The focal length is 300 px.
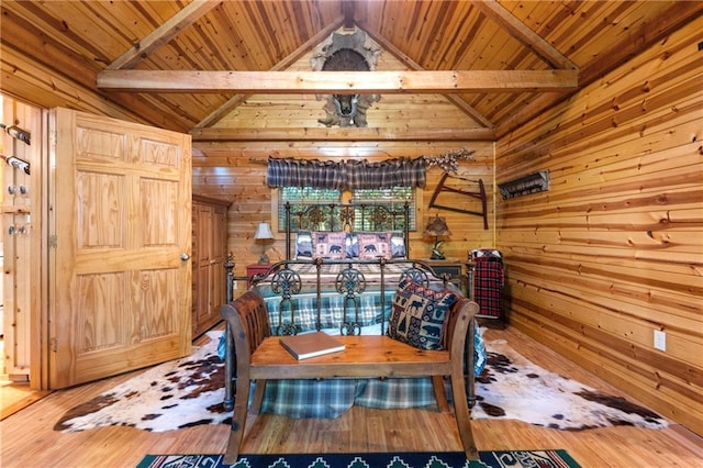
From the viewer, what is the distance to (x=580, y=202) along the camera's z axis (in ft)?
9.19

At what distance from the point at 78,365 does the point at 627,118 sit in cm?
468

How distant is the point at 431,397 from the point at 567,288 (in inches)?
73.7

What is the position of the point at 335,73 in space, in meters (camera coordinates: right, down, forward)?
(-0.15, -1.53, 2.88)

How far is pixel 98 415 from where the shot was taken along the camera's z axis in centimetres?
198

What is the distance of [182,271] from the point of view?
2900 mm

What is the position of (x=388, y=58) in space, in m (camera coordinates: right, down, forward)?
(0.54, -2.56, 4.43)

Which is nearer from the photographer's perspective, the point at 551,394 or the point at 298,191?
the point at 551,394

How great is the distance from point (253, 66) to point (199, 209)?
6.62 feet

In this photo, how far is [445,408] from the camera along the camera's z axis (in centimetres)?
201

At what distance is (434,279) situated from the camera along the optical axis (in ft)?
8.73

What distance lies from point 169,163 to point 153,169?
0.16 m

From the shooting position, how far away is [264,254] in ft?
15.1

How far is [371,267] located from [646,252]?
2260 millimetres

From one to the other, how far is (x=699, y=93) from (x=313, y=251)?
3600 millimetres

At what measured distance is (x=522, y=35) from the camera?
2807mm

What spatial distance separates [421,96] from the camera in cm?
451

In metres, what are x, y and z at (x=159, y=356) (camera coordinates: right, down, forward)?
(-1.74, 1.11, 2.77)

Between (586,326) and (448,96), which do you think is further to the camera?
(448,96)

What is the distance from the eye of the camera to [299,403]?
2.00 meters

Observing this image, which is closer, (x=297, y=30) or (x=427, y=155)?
(x=297, y=30)

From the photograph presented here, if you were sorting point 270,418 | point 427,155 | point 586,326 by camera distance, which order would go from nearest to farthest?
point 270,418 → point 586,326 → point 427,155

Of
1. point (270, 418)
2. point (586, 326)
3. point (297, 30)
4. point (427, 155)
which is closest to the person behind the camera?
point (270, 418)
